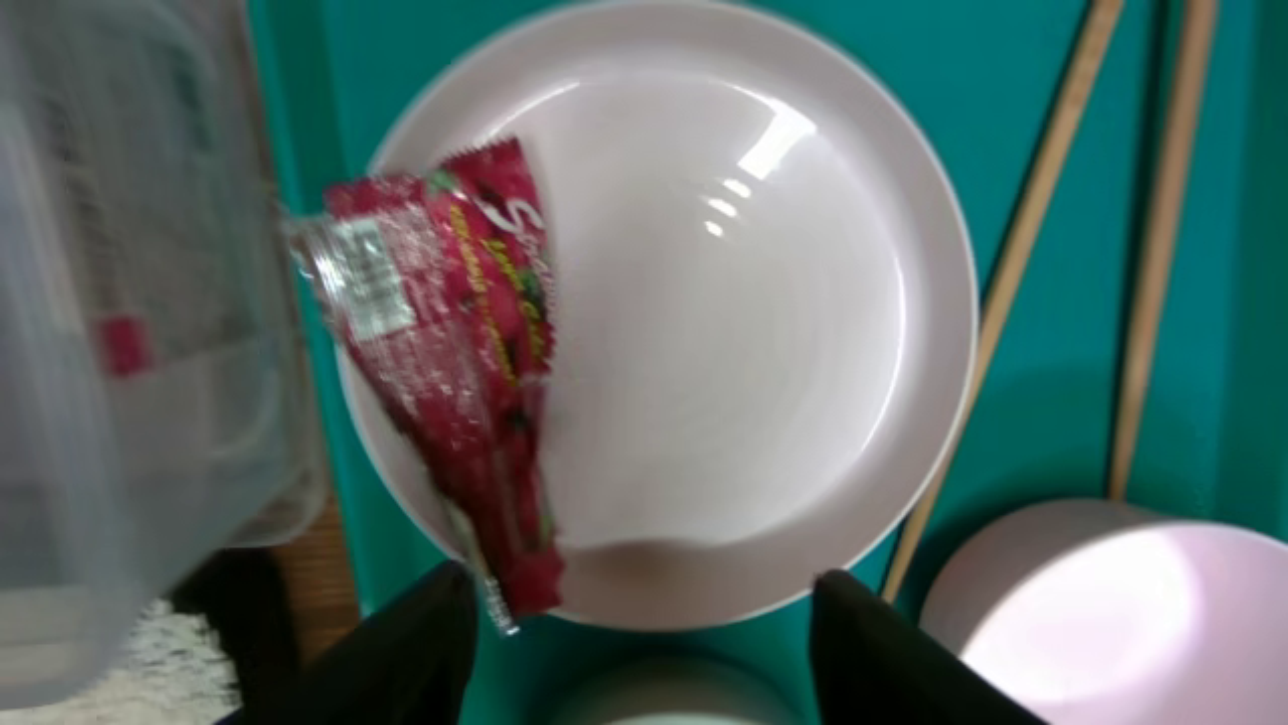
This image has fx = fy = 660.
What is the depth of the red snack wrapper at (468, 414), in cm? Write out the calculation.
Actual size ≈ 12.9 cm
Opposite edges: (404, 176), (523, 615)
Size in pixels = √((523 - 404)² + (615 - 176)²) = 455 px
Depth = focal length · actual size / size in pixels = 660 · 12.9 / 455 = 18.7 cm
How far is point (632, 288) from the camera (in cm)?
20.5
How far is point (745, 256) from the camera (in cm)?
20.2
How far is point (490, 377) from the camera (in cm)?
17.9
